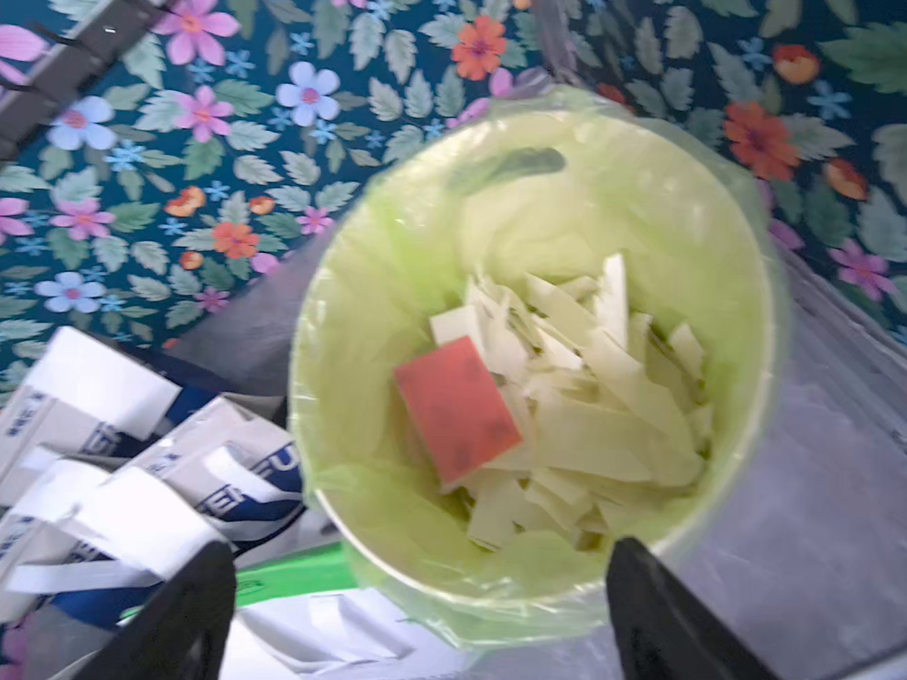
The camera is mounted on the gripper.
How far must the end effector move forward until its tips are level with the red card @ <462, 417>? (Unit: millimeters)
~218 mm

Estimate the left/right move needed to align the gripper with the red card @ <462, 417>. (Unit: millimeters)
right 40 mm

